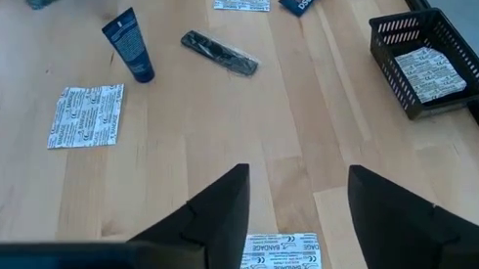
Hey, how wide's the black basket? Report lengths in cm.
11.7 cm

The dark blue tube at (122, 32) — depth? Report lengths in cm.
37.0 cm

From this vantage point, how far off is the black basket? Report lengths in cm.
46.8 cm

